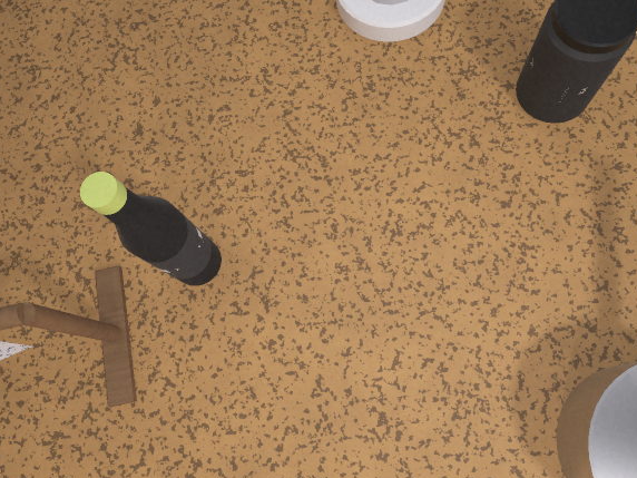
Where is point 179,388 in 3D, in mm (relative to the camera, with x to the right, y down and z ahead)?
(-157, 169, 597)

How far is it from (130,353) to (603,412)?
51.8 cm

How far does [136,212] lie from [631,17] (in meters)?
0.491

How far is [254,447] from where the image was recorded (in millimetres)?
569

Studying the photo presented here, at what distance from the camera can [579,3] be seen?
51.2 centimetres

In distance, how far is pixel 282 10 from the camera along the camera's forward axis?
727 mm

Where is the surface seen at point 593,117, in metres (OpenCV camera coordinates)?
(0.330, -0.145, 0.633)

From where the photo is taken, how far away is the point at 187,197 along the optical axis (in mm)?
663

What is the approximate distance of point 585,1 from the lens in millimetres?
512

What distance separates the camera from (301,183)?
25.65 inches

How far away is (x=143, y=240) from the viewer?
478mm

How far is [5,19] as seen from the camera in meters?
0.775

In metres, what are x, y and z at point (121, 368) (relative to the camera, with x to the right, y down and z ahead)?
(-0.222, 0.147, 0.598)

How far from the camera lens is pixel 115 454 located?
0.584m
